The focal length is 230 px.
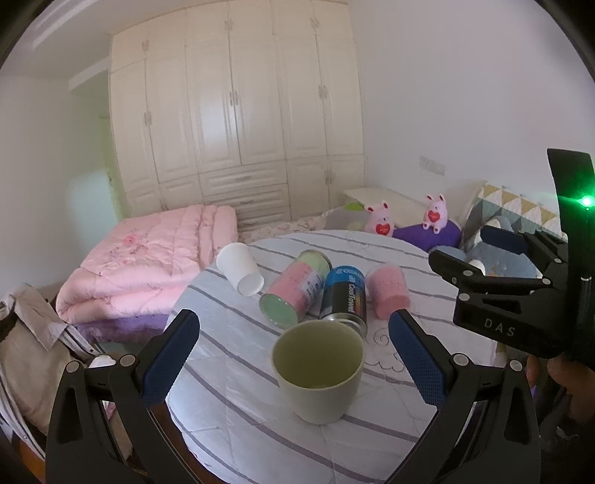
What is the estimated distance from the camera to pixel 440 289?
0.349m

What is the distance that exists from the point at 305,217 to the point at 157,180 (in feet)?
4.773

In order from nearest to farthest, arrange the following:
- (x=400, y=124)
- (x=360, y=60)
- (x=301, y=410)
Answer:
(x=301, y=410), (x=400, y=124), (x=360, y=60)

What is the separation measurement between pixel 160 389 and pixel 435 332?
339 mm

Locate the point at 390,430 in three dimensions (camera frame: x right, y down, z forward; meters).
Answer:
(0.102, 0.193, 0.163)

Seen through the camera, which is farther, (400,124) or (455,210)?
(400,124)

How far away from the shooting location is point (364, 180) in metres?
2.173

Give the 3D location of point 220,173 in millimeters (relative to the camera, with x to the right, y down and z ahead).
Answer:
(-634, -630, 1877)

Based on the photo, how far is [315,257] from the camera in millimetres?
382

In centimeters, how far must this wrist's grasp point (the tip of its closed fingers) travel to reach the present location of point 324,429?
16.7

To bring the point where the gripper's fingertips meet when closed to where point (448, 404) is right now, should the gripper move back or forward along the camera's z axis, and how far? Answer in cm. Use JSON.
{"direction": "back", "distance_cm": 8.9}

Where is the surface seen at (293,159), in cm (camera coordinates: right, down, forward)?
(0.5, -76.8, 197.4)

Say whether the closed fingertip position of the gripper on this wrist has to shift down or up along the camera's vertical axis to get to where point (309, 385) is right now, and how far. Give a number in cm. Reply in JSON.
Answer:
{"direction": "down", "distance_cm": 12.9}

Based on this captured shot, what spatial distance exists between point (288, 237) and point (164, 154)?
174.2 cm

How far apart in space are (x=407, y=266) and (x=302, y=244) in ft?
0.805

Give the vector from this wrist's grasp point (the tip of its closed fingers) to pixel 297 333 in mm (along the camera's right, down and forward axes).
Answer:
(5, 47, 70)

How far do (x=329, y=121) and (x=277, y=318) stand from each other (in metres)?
2.024

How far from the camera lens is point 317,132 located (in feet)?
6.247

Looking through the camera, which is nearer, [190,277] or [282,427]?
[282,427]

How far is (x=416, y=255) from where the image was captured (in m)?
0.459

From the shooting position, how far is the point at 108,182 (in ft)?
8.201

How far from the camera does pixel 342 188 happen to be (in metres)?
2.186

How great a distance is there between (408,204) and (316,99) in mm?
1221

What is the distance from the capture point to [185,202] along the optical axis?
189.7 cm

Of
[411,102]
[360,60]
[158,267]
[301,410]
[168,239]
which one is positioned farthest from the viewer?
[360,60]

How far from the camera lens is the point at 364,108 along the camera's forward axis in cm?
180.0

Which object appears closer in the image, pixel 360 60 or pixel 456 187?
pixel 456 187
